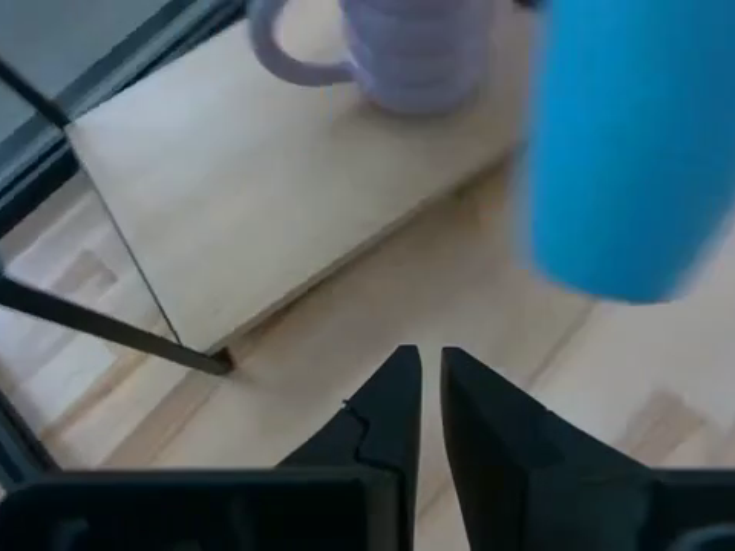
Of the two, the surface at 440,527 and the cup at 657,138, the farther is the surface at 440,527.
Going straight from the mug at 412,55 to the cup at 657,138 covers 15.8 cm.
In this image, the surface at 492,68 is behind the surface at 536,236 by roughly 13.9 cm.
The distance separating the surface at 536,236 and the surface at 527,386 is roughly 14.5 cm.
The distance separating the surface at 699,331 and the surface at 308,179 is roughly 25.3 cm.
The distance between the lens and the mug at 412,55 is 25.9 cm.
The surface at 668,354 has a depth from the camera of 28.8 cm.
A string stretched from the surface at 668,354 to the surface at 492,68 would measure 20.7 cm.
